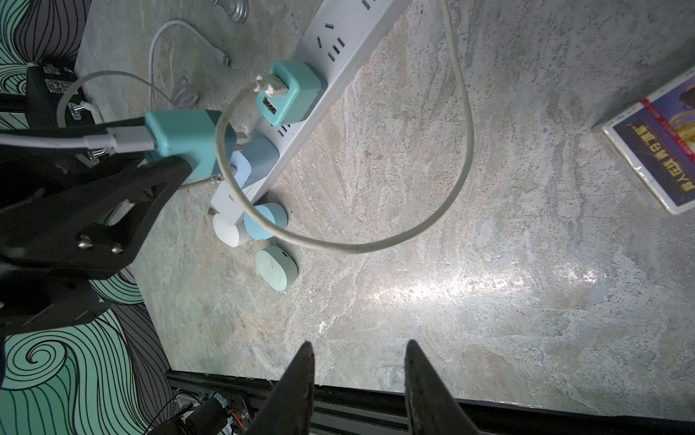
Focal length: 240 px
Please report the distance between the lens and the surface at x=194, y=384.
Maybe 58.2 centimeters.
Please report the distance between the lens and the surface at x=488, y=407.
Maybe 23.7 centimeters.
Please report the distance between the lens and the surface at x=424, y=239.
Maybe 23.2 centimeters.
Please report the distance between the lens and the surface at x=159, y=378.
Maybe 67.2 centimeters.
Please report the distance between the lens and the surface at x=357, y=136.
Maybe 24.4 centimeters.
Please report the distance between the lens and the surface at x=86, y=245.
Maybe 13.4 centimeters.
